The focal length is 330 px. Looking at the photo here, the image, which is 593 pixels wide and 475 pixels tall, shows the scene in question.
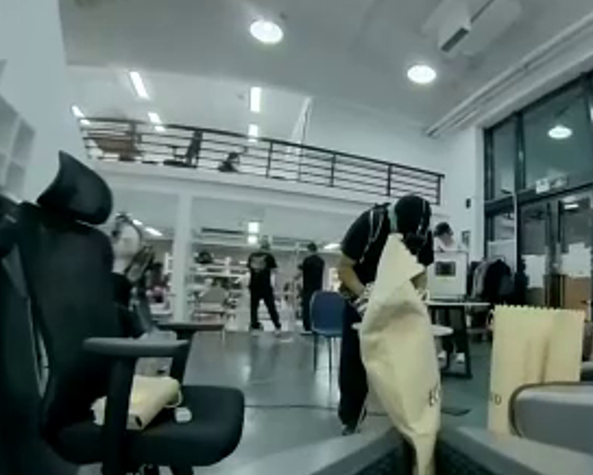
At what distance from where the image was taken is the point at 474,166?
546.1 cm

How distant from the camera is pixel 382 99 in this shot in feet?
20.41

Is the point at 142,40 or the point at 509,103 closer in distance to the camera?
the point at 509,103

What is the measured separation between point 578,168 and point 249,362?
5.05 m

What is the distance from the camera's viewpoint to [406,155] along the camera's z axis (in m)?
6.32

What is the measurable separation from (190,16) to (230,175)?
105.71 inches

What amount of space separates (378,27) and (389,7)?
41.6 cm

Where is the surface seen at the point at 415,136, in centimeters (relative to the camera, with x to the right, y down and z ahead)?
(233.8, -215.5, 639.8)

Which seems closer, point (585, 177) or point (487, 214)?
point (585, 177)

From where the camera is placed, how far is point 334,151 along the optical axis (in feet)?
20.43

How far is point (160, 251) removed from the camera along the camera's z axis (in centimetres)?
557.5

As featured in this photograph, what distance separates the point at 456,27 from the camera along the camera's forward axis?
3.90 m

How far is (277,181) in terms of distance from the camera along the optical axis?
5.73 meters

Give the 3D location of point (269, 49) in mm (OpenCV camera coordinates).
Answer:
(-621, -3244, 5590)

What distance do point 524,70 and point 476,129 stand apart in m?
1.58

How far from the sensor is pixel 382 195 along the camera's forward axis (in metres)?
5.99

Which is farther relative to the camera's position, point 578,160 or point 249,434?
point 578,160
